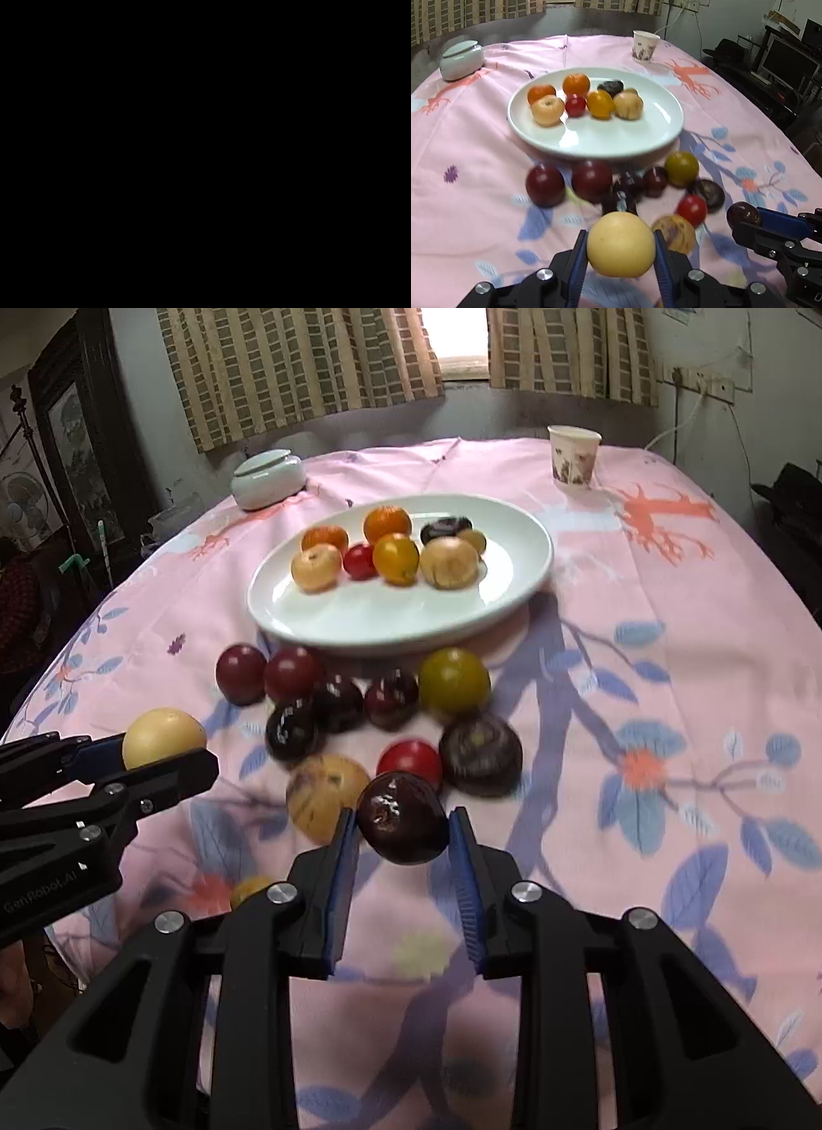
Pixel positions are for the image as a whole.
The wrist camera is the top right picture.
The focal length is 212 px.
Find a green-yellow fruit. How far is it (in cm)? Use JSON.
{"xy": [681, 168], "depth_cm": 22.0}
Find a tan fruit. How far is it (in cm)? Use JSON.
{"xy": [675, 231], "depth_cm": 16.4}
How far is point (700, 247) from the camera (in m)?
0.192
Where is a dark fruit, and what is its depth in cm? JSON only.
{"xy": [742, 216], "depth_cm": 14.2}
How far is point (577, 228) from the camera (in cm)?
19.0
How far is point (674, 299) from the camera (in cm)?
6.6
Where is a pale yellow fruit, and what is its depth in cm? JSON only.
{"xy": [621, 244], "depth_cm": 10.0}
